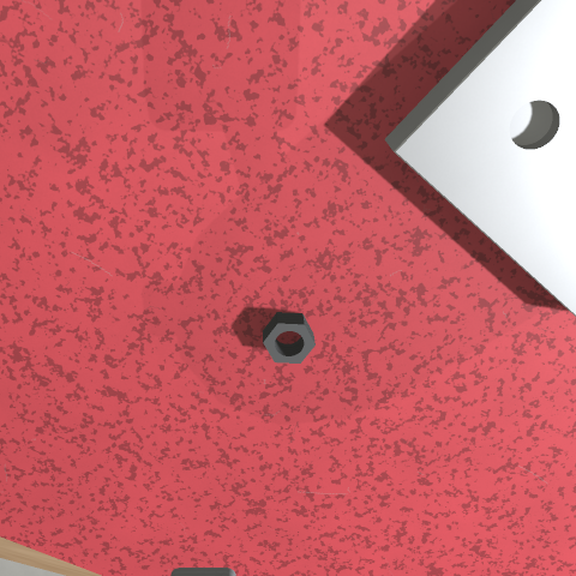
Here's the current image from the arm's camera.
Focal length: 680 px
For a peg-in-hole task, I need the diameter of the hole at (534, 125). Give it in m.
0.017

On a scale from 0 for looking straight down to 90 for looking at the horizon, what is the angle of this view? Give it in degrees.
26

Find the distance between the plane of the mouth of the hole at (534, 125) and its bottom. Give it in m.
0.006

